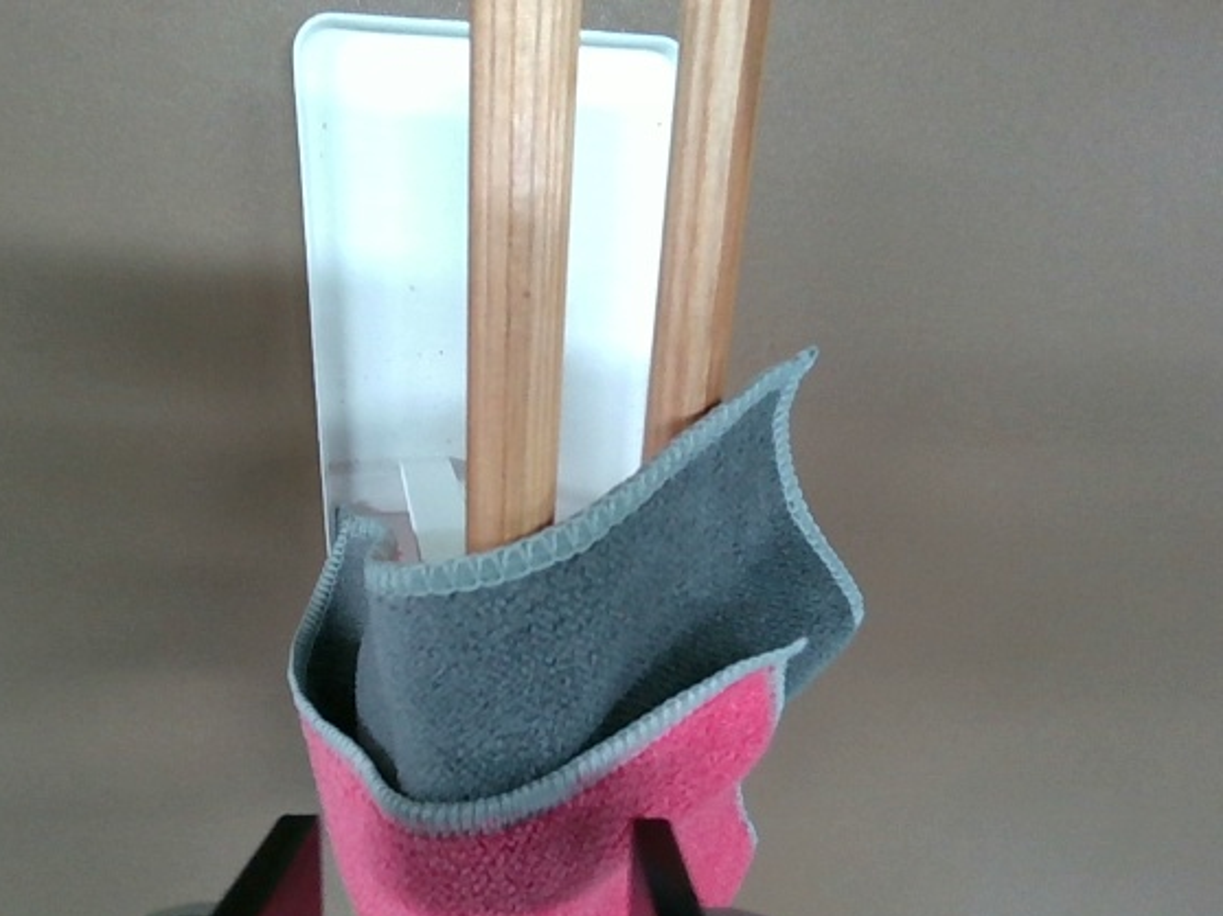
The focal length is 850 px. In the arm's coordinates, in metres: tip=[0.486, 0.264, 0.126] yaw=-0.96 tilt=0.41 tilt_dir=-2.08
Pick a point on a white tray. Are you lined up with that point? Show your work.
White tray: at (378, 82)
Spot straight below the gripper: (475, 856)
Offset right in the picture ≈ -0.003 m
Offset up in the picture ≈ 0.137 m
Picture right, in the arm's axes = (cos(yaw), sin(yaw)) = (cos(-0.96), sin(-0.96)) = (0.574, -0.819)
Picture up, in the arm's axes = (-sin(yaw), cos(yaw)) = (0.819, 0.574)
Move = offset right × picture right + offset up × picture up = -0.003 × (0.574, -0.819) + 0.137 × (0.819, 0.574) = (0.110, 0.081) m
Goal = tip + move = (0.486, 0.264) + (0.110, 0.081) = (0.596, 0.345) m
Distance to move = √(0.110² + 0.081²) = 0.137 m
Lined up (within 0.02 m)? 0.137 ≥ 0.02, so no
